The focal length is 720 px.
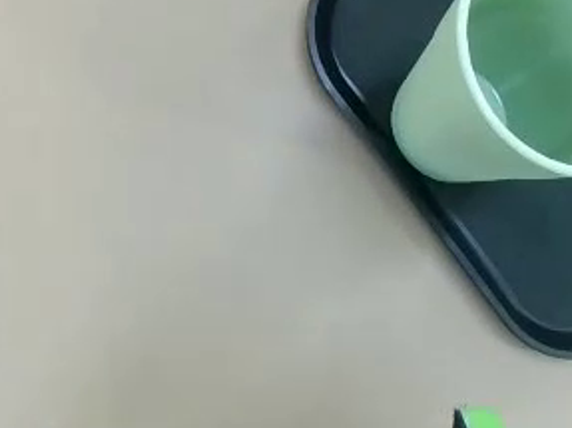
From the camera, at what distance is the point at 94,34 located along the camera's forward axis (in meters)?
0.374

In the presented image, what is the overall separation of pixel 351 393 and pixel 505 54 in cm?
19.2

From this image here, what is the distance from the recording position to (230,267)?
14.76 inches

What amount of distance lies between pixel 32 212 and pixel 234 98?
12.3 centimetres

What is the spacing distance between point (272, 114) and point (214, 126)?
0.031 meters

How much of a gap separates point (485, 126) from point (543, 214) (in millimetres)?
178

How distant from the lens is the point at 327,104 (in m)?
0.381

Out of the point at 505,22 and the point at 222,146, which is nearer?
the point at 505,22

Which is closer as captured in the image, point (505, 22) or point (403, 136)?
point (505, 22)

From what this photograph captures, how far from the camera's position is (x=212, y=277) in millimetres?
374

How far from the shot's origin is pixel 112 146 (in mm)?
373

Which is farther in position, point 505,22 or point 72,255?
point 72,255

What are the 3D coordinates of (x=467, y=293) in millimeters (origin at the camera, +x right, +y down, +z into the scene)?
(98, 43, 383)

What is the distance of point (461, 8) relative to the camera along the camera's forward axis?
221 mm

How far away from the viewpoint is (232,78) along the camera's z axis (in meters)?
0.378

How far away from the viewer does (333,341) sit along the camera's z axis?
377mm

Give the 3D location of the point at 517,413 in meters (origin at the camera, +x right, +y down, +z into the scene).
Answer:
(0.130, 0.112, 0.382)

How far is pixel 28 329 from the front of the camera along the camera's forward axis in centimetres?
36.7

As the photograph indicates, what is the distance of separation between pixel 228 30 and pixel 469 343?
0.213m

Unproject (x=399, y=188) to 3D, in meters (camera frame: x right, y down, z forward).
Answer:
(0.060, -0.014, 0.382)

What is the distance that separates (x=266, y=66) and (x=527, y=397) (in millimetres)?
233
